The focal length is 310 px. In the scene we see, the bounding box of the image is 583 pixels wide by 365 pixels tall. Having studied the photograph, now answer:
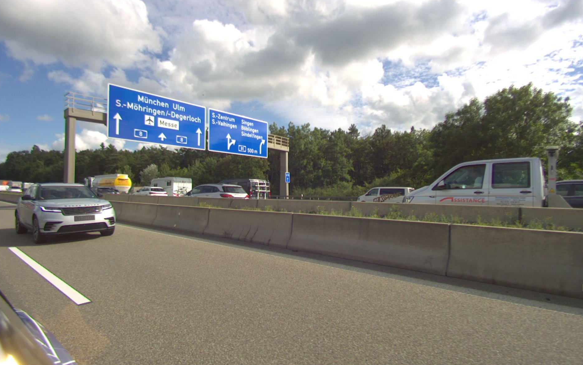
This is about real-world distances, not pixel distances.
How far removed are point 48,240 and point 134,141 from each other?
61.5 feet

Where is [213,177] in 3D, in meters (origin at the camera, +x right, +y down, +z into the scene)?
(-15.14, -0.97, 59.84)

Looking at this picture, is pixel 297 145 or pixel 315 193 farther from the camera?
pixel 297 145

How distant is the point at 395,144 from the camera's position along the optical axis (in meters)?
61.3

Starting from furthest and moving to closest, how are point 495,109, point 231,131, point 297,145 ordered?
point 297,145, point 231,131, point 495,109

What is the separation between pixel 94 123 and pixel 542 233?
1124 inches

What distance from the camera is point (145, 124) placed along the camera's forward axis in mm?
26707

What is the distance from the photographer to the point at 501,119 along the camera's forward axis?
1127 inches

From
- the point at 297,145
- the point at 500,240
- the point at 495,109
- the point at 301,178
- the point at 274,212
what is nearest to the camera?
the point at 500,240

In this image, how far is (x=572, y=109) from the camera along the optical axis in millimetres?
28516

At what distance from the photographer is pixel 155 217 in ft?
39.4

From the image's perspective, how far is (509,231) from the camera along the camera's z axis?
15.4 ft

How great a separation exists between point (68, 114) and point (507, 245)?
27.4m

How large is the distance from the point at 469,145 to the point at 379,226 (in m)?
28.3

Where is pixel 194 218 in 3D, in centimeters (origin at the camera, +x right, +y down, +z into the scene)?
(-321, 114, 1022)

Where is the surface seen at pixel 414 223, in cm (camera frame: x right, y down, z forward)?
(223, 72, 561)

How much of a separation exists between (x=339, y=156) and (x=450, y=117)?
59.0 ft

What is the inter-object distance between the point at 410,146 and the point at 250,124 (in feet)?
122

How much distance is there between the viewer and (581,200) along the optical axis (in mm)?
6007

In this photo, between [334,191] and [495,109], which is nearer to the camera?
[495,109]

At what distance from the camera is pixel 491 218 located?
5863 mm

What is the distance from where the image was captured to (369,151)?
67.0 metres

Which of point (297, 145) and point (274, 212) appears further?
point (297, 145)
